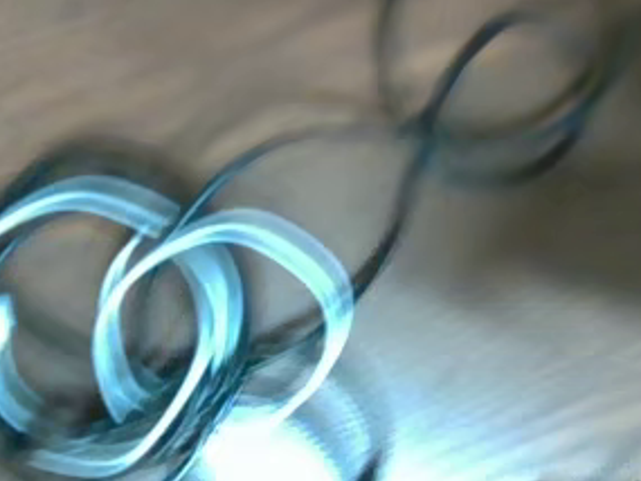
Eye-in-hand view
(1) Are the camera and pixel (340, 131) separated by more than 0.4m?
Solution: Nope.
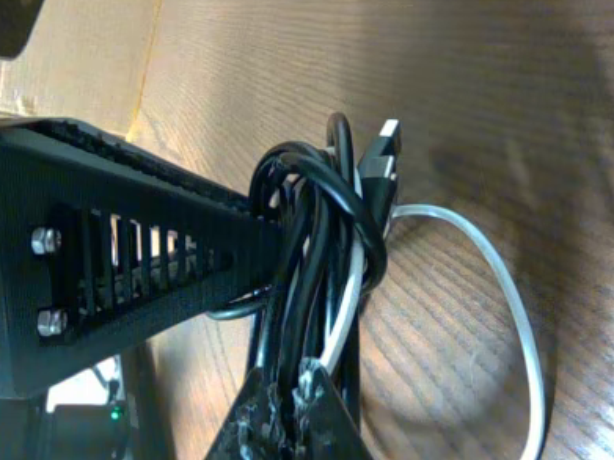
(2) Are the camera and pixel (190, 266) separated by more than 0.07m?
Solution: Yep.
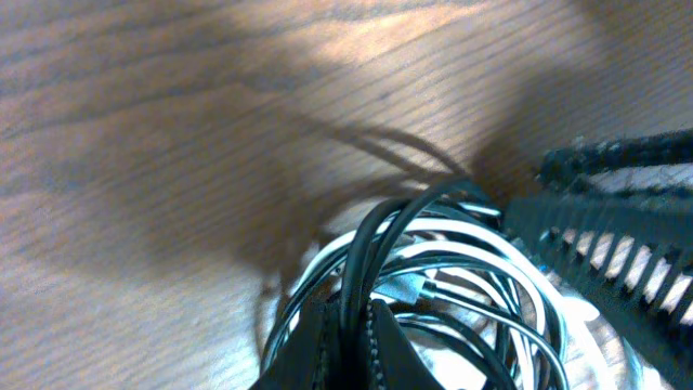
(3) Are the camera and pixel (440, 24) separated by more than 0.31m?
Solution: Nope.
